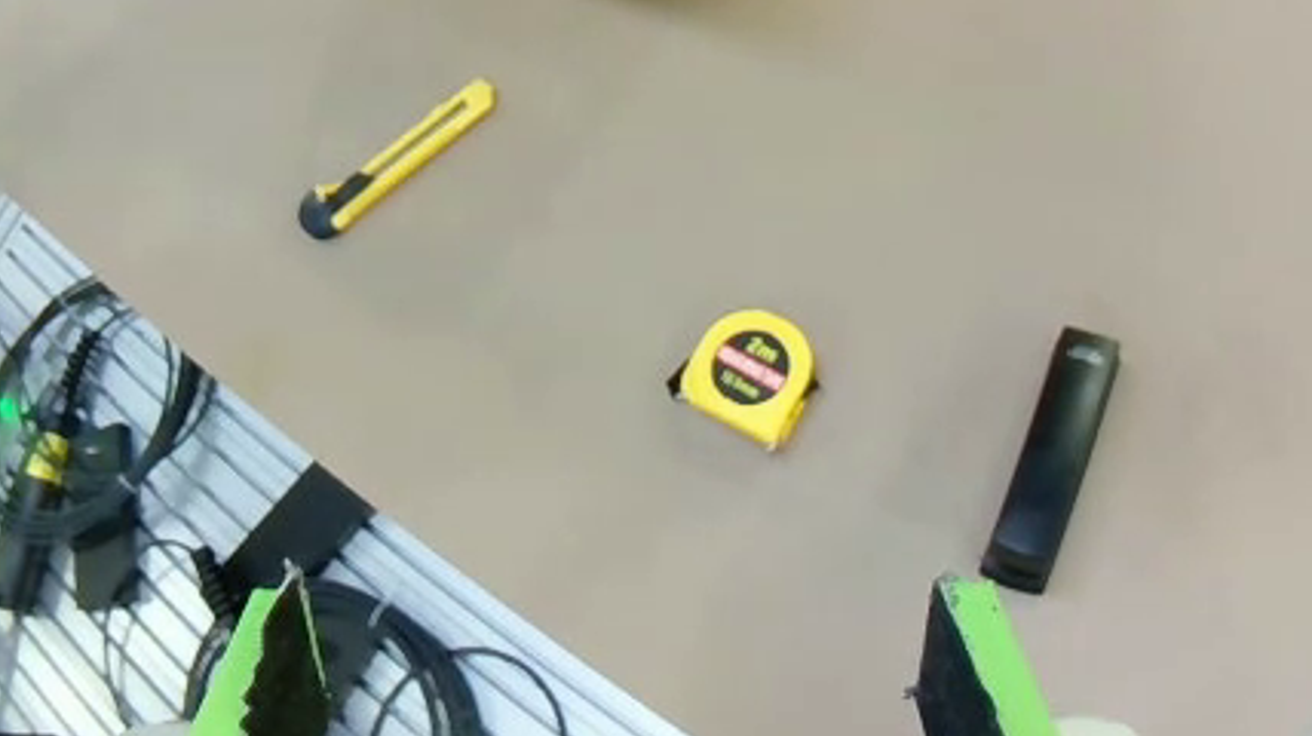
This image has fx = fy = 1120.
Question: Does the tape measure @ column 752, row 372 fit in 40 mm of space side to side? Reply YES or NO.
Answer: NO.

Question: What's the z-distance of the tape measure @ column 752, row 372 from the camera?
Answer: 21.0 in.

